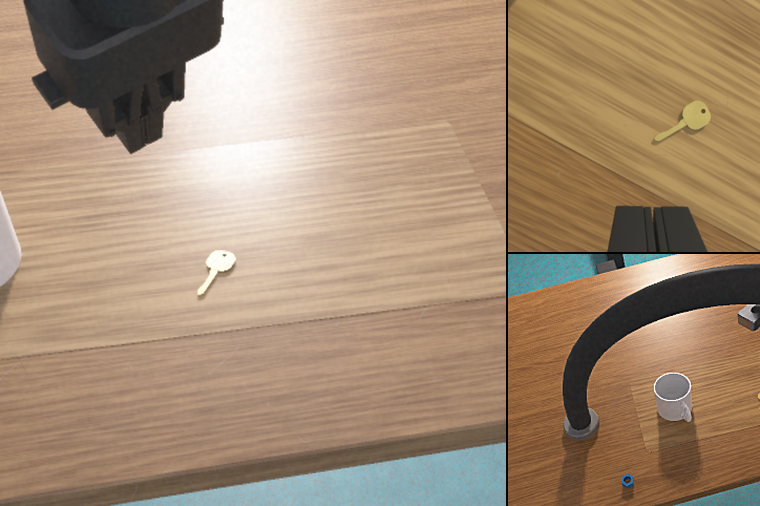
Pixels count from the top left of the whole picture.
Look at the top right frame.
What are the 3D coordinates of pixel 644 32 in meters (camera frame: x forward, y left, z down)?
(0.320, -0.009, -0.078)

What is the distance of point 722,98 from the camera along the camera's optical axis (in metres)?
0.328

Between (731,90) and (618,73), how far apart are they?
3.90 inches

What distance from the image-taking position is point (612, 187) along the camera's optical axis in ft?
1.035

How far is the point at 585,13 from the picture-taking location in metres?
0.314

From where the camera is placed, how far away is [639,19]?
32.0 cm

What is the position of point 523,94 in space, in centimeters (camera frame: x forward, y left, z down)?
(30.7, 9.0, -2.6)

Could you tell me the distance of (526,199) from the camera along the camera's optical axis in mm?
306

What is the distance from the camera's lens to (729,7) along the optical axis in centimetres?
33.0

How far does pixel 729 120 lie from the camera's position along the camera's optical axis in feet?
1.079

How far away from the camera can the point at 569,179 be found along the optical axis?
0.311m

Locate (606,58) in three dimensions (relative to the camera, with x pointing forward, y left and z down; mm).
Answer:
(316, 23, -56)

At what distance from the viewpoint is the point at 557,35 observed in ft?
1.020
